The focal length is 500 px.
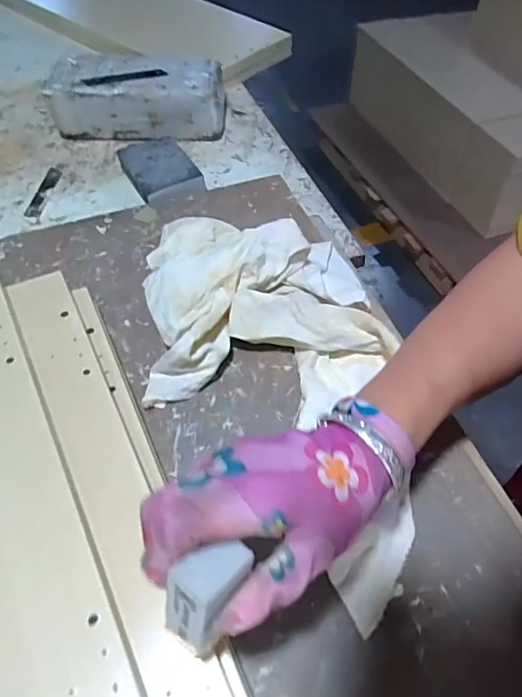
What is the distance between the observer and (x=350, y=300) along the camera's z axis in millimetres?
437

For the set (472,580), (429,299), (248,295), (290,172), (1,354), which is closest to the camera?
(472,580)

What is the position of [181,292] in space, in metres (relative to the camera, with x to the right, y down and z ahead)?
(-0.063, -0.047, 0.450)

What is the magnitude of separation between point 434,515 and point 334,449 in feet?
0.45

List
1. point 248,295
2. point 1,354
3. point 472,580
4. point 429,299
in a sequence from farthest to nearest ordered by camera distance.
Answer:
point 429,299, point 248,295, point 1,354, point 472,580

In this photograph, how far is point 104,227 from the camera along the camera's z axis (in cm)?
57.3

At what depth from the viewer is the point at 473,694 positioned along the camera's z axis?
0.28 metres

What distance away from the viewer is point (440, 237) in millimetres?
1667

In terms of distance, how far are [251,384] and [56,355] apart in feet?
0.49

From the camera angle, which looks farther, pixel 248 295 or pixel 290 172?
pixel 290 172

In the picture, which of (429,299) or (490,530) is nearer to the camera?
(490,530)

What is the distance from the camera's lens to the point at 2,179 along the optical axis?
2.179 ft

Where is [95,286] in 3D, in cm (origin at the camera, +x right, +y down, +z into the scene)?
(-15.5, -5.9, 52.2)

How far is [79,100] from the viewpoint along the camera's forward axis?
0.68 meters

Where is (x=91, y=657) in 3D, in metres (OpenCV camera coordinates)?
(-0.082, 0.155, 0.261)

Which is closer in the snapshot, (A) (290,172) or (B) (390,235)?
(A) (290,172)

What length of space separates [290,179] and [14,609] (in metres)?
0.52

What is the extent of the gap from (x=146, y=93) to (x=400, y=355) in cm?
52.1

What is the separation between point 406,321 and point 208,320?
1369 mm

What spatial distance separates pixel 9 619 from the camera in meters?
0.28

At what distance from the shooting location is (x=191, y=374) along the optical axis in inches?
16.82

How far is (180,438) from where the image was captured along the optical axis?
40.6cm

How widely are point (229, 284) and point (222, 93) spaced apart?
1.220 feet
